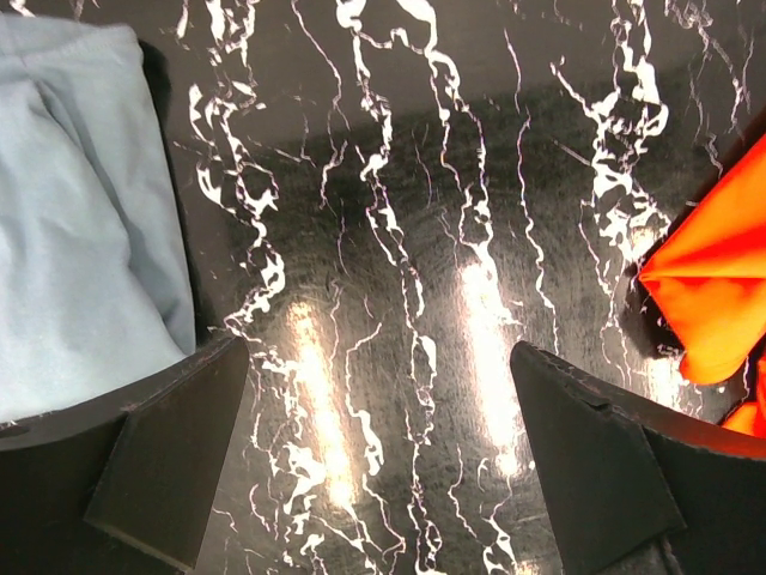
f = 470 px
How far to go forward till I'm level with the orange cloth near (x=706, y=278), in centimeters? approx. 13.1 cm
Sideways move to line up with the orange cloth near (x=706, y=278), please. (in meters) 0.221 m to the right
